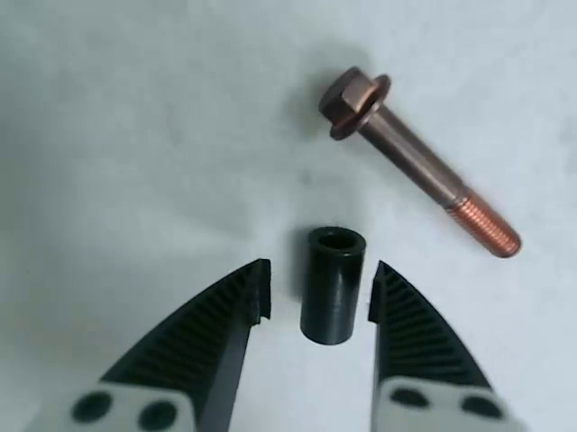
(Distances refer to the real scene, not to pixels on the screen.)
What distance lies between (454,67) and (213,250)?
89 mm

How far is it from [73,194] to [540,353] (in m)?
0.167

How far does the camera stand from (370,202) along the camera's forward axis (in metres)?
0.124

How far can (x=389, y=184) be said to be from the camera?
0.122m

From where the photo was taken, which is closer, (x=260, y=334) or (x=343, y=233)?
(x=343, y=233)

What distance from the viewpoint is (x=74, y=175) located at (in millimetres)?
123

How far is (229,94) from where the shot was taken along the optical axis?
112mm

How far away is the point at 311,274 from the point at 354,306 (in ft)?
0.059

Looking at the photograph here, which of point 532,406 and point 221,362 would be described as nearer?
point 221,362

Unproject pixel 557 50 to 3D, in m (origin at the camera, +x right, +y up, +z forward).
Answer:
(0.068, 0.043, 0.105)

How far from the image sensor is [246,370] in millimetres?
154

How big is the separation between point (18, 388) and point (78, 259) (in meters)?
0.072

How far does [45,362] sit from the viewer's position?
6.09 inches

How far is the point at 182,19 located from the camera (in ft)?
0.343

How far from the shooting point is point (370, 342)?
0.146 meters

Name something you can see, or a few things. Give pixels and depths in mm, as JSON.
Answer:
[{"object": "copper hex bolt", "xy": [416, 171], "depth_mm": 111}, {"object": "black cylindrical sleeve", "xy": [331, 283], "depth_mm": 121}]

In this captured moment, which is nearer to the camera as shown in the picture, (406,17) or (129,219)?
(406,17)

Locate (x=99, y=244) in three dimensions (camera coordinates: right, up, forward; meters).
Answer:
(-0.064, -0.009, 0.132)
